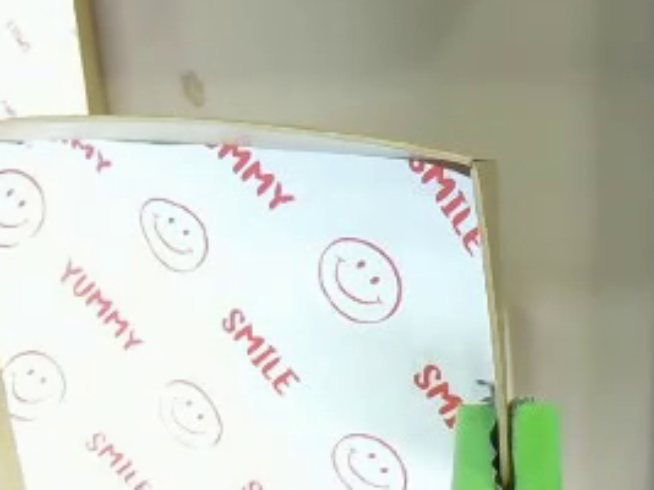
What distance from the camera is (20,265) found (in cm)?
18.5

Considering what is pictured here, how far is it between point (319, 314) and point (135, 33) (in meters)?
0.29

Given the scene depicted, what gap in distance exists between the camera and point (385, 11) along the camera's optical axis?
370 millimetres

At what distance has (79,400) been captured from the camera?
0.19 meters

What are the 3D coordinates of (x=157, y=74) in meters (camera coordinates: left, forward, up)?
(0.082, 0.413, 0.079)

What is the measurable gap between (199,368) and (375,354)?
3.8 centimetres

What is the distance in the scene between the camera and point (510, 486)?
5.26 inches

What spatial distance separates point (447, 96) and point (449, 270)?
0.777 ft

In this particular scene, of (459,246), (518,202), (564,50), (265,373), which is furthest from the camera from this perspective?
(518,202)

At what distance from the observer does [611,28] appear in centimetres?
34.5

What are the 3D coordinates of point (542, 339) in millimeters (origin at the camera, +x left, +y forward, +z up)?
(-100, 404, -44)

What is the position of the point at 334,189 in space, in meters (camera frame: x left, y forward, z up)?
(-0.001, 0.154, 0.009)

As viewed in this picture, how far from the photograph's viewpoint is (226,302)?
169 mm

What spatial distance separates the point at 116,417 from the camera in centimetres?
18.9

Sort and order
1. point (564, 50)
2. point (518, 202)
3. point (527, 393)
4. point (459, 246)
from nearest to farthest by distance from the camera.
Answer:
point (459, 246), point (564, 50), point (518, 202), point (527, 393)

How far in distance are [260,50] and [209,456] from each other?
248 millimetres

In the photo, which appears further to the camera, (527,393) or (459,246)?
(527,393)

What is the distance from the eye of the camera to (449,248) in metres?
0.15

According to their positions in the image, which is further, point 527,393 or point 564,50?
point 527,393

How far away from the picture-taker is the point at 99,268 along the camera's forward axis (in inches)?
7.01

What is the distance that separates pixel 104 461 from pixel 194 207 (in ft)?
0.23

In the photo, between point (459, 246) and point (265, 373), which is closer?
point (459, 246)

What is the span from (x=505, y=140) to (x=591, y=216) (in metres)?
0.05
